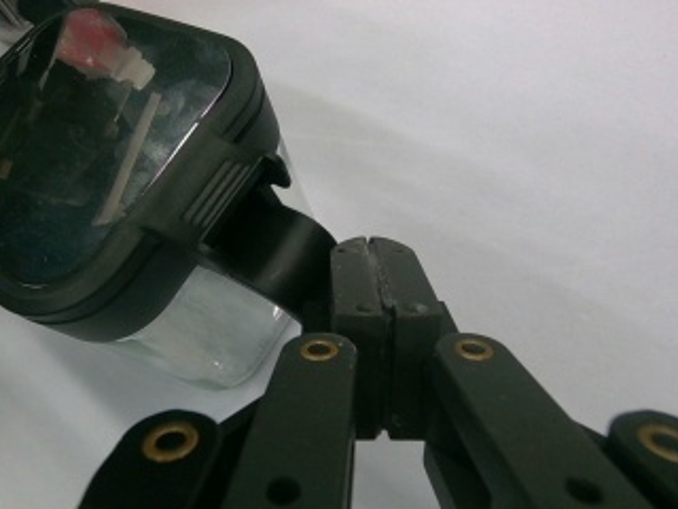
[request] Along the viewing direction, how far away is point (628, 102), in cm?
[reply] 17.7
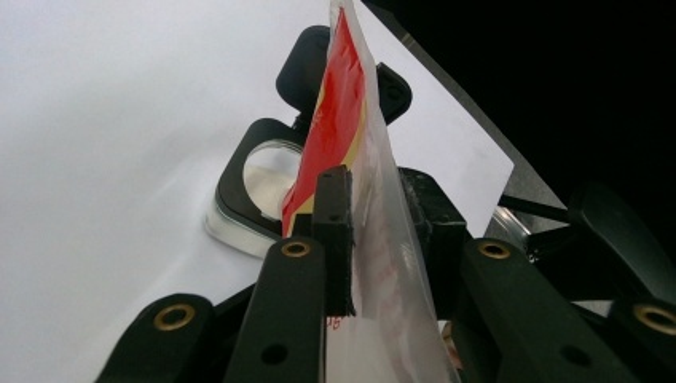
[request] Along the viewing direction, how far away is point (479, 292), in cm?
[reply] 6.6
